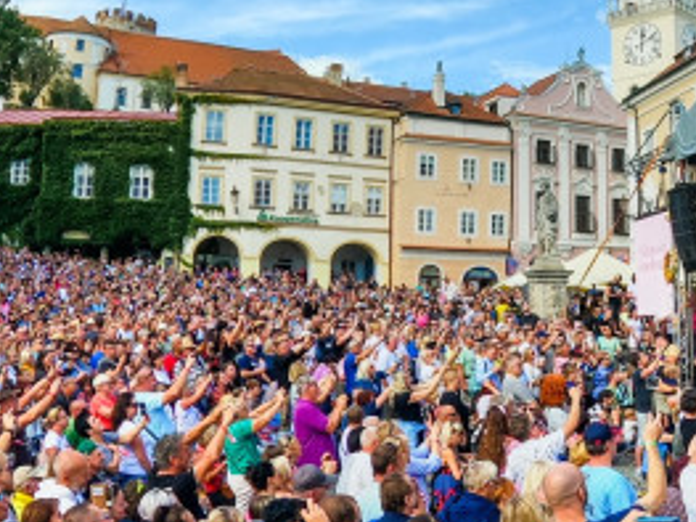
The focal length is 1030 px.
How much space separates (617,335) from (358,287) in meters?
19.6

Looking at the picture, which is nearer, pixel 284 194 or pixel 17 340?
pixel 17 340

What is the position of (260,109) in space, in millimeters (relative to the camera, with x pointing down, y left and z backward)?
(-7356, 3948, -51414)

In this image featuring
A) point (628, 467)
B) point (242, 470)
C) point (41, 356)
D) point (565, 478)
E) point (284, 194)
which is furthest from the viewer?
point (284, 194)

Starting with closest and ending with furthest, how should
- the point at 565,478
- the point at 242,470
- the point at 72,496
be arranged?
the point at 565,478
the point at 72,496
the point at 242,470

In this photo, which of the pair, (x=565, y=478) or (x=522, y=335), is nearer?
(x=565, y=478)

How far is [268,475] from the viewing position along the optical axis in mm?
6557

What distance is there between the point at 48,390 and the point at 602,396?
8953 mm

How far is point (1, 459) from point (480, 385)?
10683 millimetres

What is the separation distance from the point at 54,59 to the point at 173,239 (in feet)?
88.9

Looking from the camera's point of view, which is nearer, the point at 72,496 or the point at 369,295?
the point at 72,496

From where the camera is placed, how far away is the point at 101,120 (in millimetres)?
51776

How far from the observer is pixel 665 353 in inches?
588

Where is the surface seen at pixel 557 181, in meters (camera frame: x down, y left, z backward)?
(-4.15, -11.00, -53.13)

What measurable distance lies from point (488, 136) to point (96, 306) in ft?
89.4

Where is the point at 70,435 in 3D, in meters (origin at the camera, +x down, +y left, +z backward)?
(1.39, 2.15, -9.18)

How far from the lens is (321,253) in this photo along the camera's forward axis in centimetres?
5175

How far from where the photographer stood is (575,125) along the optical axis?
2100 inches

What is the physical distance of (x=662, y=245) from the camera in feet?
57.2

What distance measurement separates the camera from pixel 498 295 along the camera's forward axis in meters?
35.5

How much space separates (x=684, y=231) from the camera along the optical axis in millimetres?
15941

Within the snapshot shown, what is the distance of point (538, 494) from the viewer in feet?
16.1

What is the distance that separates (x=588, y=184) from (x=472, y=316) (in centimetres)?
2522
